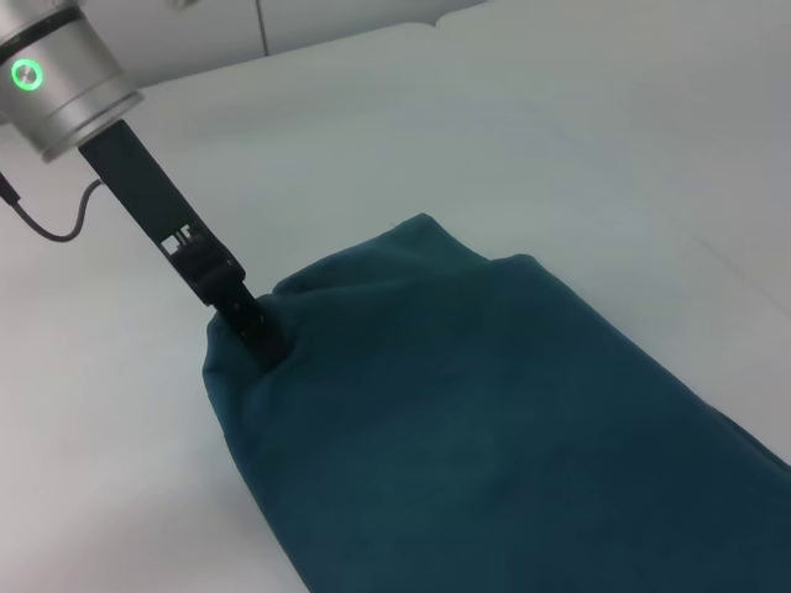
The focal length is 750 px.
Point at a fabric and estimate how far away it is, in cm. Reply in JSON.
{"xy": [457, 435], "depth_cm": 39.4}
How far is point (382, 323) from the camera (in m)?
0.453
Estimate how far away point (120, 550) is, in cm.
37.5
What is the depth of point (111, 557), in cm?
37.2
